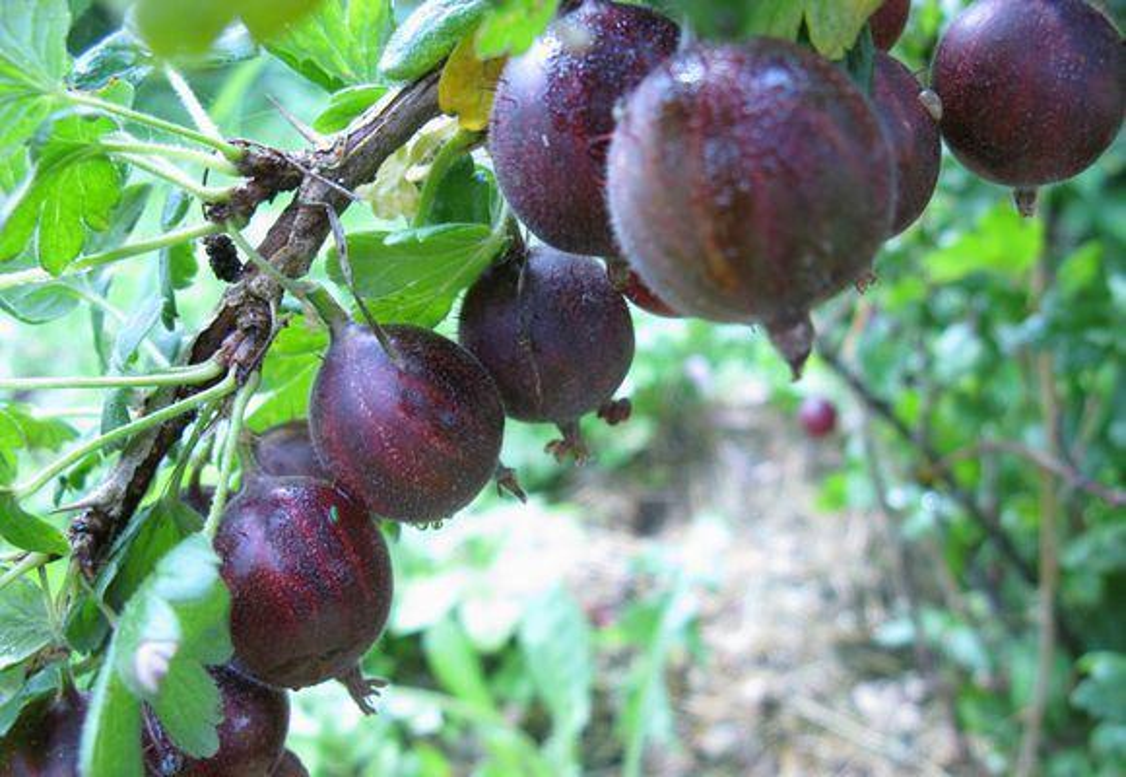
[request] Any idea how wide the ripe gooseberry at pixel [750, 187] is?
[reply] 0.8 inches
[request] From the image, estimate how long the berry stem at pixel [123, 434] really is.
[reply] 0.8 inches
